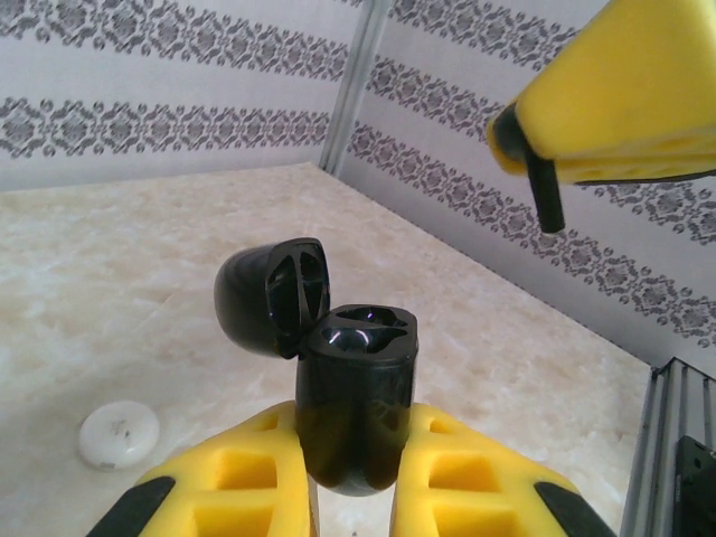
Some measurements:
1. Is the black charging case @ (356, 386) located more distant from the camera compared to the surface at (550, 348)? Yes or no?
No.
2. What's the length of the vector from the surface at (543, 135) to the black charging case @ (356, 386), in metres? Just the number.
0.069
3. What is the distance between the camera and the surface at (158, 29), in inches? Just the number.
22.5
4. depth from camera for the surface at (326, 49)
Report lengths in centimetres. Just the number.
81.1
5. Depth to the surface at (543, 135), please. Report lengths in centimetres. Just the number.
9.6
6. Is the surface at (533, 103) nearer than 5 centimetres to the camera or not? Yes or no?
No.
